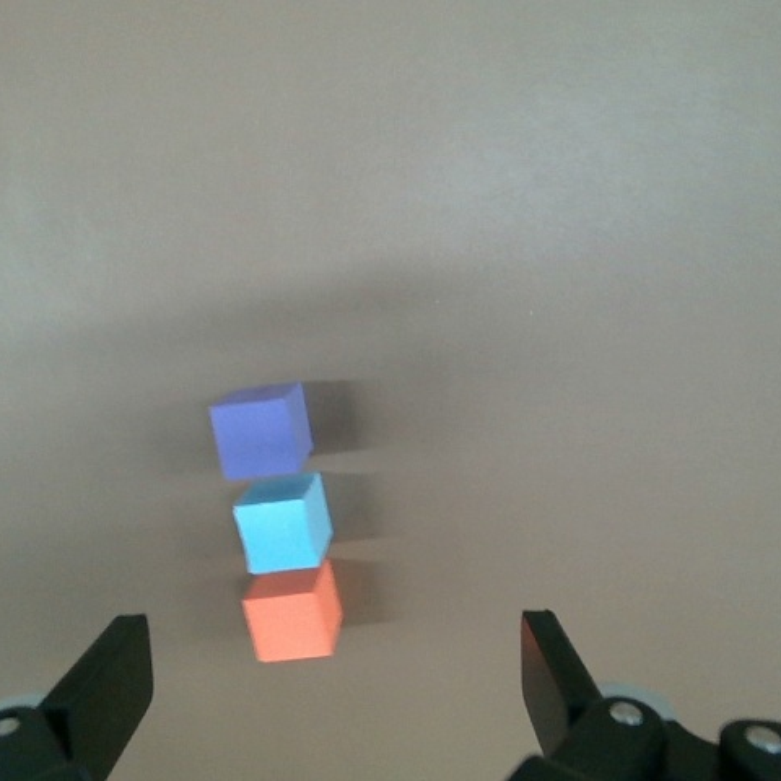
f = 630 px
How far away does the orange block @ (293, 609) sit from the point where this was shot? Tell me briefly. 21 inches from the camera.
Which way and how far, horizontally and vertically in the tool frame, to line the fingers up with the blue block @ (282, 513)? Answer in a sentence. The alignment correction needed for the blue block @ (282, 513) in the gripper's frame is 2 inches to the left and 3 inches down.
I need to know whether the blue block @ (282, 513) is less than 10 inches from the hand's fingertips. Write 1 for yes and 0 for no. 0
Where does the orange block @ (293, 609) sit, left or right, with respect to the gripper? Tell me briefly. Left, that's it.
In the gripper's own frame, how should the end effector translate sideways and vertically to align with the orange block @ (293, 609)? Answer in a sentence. It's 2 inches to the left and 6 inches down in the gripper's frame.
